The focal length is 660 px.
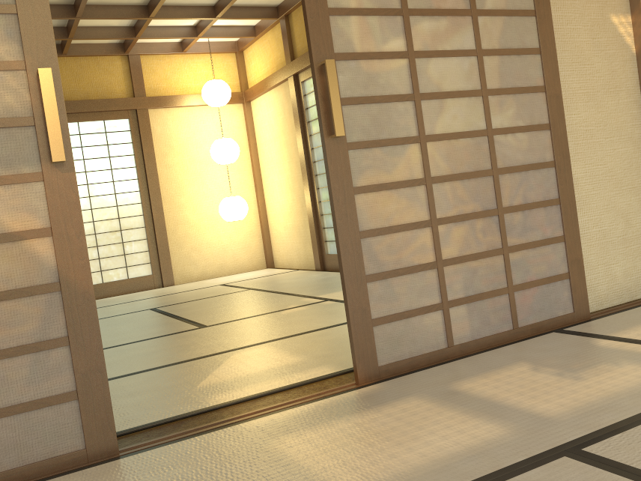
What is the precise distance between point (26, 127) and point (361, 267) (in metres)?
1.32

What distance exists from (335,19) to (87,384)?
5.44 feet

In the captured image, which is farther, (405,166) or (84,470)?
(405,166)

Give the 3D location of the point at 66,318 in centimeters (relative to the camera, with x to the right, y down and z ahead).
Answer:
(-83, 25, 218)

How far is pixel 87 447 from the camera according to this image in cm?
220

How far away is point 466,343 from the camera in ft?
9.51

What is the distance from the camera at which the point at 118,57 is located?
26.7ft

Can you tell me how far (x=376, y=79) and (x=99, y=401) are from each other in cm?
162

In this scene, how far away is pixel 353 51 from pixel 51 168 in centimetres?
125

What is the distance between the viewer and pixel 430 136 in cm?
284

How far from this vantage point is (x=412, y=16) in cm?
282

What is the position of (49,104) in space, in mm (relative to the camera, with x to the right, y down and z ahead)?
(-864, -434, 2124)

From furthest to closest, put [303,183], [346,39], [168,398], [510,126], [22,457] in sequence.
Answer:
[303,183]
[510,126]
[168,398]
[346,39]
[22,457]

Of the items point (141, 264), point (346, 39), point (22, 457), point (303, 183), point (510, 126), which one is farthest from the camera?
point (141, 264)

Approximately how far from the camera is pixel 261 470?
1.91 metres

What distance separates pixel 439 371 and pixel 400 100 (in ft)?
3.69

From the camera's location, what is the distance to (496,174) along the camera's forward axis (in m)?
2.99

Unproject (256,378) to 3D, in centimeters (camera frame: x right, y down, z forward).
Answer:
(-29, 62, 299)

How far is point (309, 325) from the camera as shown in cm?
413

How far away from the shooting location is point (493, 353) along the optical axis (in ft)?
9.30

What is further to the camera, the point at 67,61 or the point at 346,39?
the point at 67,61

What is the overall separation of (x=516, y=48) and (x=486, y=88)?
0.92 ft

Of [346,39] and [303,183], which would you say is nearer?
[346,39]
